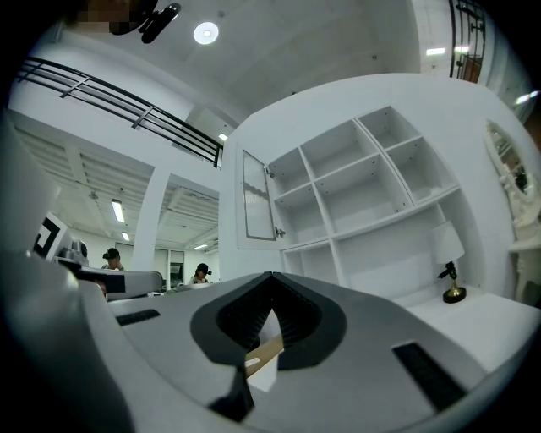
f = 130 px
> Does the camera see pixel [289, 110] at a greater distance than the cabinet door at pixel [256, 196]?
yes
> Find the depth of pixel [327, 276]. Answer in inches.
28.9 inches
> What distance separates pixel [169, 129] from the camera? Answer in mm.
1645 millimeters
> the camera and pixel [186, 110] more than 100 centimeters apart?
yes
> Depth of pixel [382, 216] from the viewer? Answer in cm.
61.4 centimeters
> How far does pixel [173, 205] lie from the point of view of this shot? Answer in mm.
2148 millimeters
